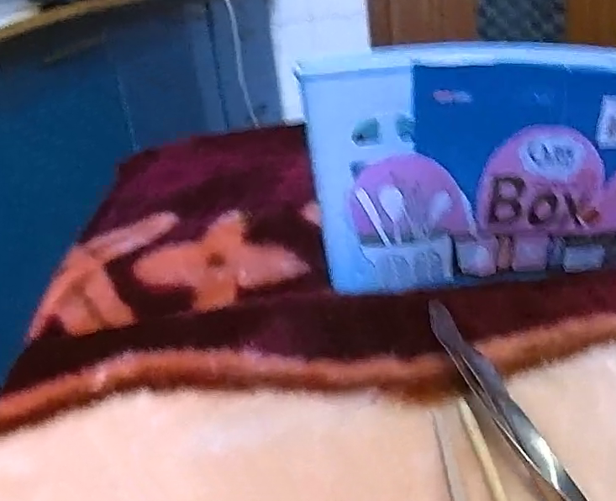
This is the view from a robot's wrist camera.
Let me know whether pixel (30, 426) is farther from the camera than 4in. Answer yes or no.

Yes

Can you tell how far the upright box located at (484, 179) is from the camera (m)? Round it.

0.22m

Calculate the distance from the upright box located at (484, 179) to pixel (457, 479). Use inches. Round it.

5in

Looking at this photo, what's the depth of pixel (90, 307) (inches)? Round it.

12in

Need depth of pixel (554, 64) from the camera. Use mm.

187mm

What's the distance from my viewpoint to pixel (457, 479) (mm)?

151mm

